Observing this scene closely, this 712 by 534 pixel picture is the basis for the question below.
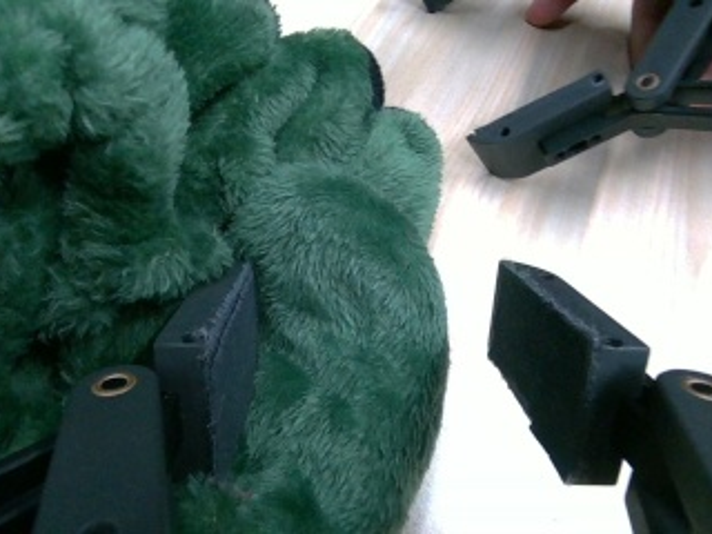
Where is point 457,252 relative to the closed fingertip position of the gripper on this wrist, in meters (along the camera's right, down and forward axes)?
(0.026, -0.012, 0.035)

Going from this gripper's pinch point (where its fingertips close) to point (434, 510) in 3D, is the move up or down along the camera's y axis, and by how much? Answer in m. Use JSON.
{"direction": "down", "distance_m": 0.049}

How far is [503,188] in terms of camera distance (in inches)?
6.51

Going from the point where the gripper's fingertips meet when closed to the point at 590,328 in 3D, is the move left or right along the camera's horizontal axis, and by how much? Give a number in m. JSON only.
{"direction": "right", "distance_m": 0.030}

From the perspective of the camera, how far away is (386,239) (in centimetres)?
10.1

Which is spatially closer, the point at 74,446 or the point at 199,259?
the point at 74,446

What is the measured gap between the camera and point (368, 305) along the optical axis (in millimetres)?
96

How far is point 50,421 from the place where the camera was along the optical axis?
0.243 feet

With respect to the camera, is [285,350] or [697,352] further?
[697,352]

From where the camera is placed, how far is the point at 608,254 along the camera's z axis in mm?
159

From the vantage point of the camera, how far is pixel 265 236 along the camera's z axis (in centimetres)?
9.7

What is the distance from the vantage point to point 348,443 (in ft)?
0.294

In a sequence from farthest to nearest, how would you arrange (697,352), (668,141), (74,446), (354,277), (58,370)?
(668,141)
(697,352)
(354,277)
(58,370)
(74,446)

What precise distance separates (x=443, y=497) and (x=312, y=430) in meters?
0.044

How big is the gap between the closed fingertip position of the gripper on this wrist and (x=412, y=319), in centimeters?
1.9

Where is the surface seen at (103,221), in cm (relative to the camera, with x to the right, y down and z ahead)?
(-4.4, -0.8, 8.1)

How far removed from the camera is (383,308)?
0.096 meters

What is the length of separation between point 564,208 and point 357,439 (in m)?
0.115

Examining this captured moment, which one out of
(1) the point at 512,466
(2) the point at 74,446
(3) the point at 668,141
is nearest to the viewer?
(2) the point at 74,446

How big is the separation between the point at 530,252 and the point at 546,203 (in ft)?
0.072

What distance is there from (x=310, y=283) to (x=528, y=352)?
1.69 inches

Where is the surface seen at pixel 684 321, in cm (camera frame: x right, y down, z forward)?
(10.1, 1.7, 15.2)

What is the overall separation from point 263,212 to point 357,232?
20 mm

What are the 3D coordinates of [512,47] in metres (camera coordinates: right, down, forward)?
(0.066, -0.092, 0.205)

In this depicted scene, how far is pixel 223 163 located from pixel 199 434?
0.056 meters

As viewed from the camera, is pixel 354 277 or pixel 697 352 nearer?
pixel 354 277

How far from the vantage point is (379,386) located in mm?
94
